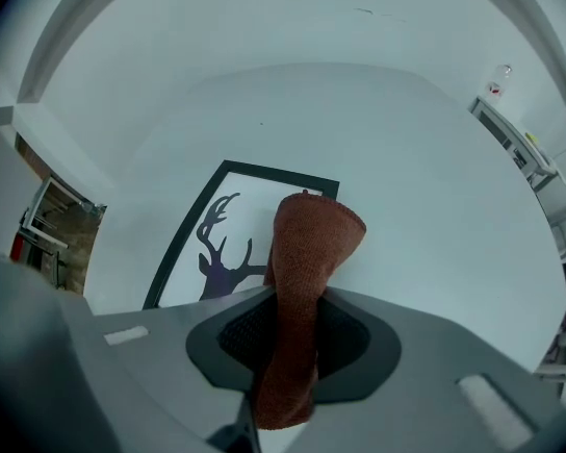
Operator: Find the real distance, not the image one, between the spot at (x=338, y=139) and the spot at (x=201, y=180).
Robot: Around 0.252 m, point to point.
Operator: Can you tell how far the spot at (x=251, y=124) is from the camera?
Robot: I'd estimate 0.292 m.
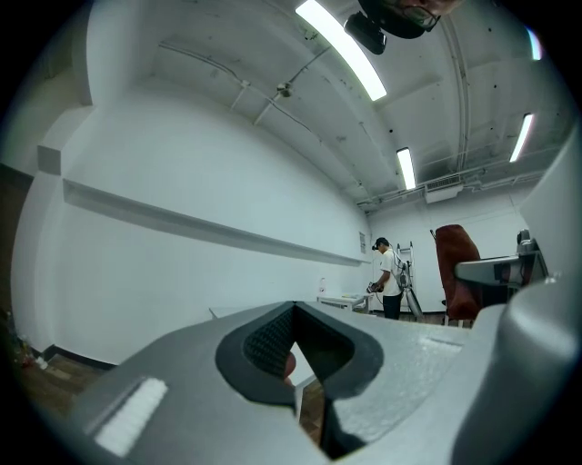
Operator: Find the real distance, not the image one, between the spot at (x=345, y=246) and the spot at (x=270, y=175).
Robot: Around 1.861 m, point to point.
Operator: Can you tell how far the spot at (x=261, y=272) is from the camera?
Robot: I'd estimate 1.452 m.
